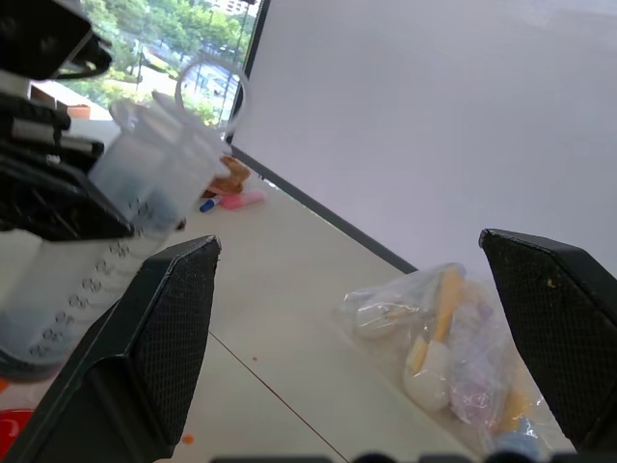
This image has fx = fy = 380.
What depth does the camera see the surface at (93, 237) at, in inches? Number only.
6.4
What depth does the camera see the surface at (412, 422) at, in inches? Number only.
14.7
What depth does the camera see the surface at (488, 247) at, in inches? Number only.
3.9
What depth does the camera see the surface at (70, 339) at, in inches? Number only.
7.8
